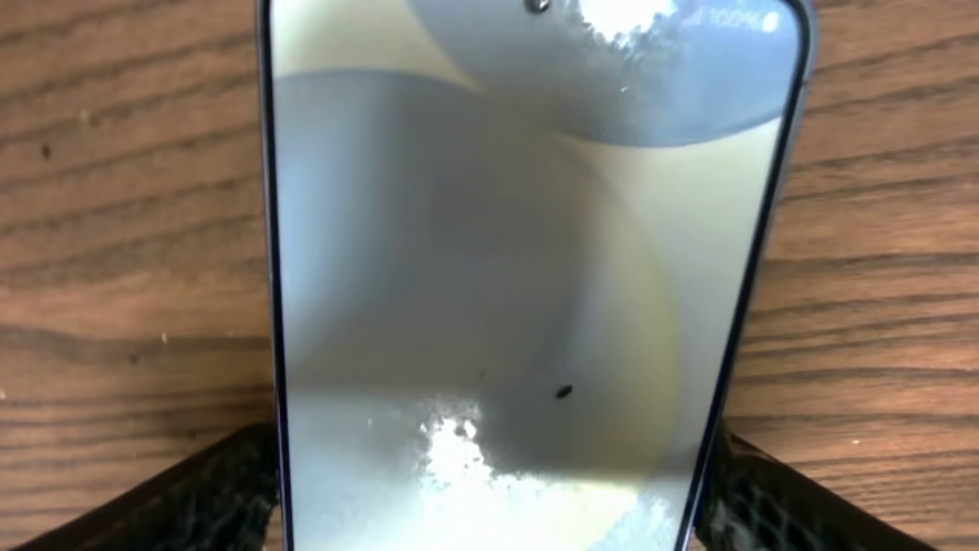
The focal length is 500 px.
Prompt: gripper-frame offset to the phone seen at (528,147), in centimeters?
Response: It needs 0.6 centimetres right, 5.7 centimetres up and 0.1 centimetres forward.

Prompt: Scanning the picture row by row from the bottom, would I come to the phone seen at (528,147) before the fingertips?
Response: No.

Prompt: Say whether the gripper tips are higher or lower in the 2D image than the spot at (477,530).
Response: The gripper tips are higher in the 2D image.

